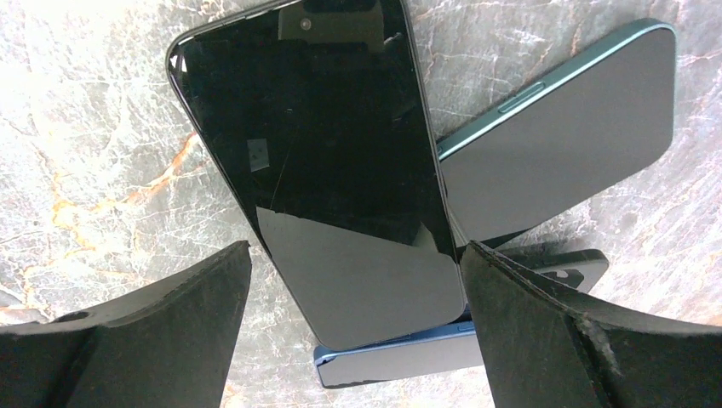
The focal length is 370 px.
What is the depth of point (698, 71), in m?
0.143
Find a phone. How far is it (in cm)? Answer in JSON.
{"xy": [294, 74], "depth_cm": 10.8}
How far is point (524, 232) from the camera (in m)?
0.177
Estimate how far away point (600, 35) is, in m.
0.127
